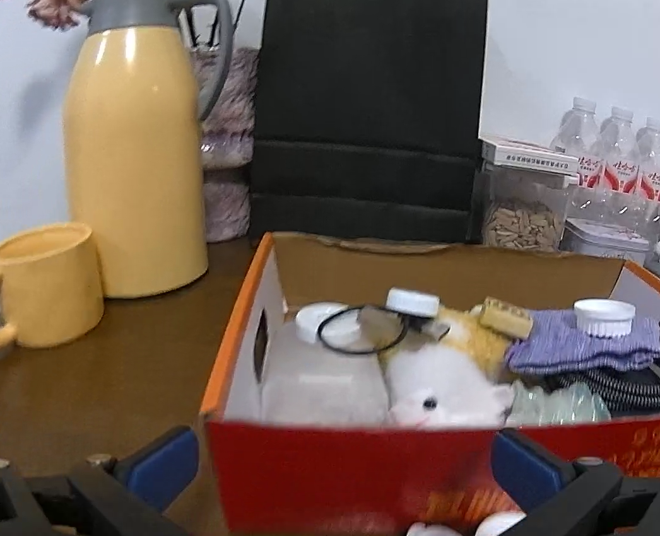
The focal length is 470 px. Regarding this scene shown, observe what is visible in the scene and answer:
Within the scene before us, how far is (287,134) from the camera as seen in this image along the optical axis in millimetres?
524

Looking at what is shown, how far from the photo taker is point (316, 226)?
0.546 meters

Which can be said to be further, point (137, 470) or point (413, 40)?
point (413, 40)

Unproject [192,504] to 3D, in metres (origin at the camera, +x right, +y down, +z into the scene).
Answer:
(-0.069, 0.114, 0.203)

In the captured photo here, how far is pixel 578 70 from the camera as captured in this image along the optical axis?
53.4 cm

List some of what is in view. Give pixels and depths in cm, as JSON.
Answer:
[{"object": "braided hose", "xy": [635, 387], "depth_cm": 20.4}, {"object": "yellow thermos", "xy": [134, 144], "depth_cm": 37.7}, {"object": "frosted plastic bottle", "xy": [320, 384], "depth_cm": 23.1}, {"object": "red cardboard box", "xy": [320, 472], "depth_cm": 16.8}, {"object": "black paper bag", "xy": [371, 106], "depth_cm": 49.3}, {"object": "yellow mug", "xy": [43, 286], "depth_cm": 31.4}]

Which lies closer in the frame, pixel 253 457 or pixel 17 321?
pixel 253 457

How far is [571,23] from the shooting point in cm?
51.4

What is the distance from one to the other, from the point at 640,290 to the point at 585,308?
0.134 metres

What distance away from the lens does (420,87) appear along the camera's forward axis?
0.473m

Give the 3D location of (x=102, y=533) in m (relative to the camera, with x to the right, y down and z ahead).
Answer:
(-0.043, 0.047, 0.069)

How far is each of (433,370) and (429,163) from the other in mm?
316

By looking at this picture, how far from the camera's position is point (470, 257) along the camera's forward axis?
1.236ft

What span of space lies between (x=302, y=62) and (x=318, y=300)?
0.282 metres

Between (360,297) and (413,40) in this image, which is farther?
(413,40)

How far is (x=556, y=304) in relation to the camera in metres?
0.387

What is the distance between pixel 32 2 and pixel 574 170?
600 mm

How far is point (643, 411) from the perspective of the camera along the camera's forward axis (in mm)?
200
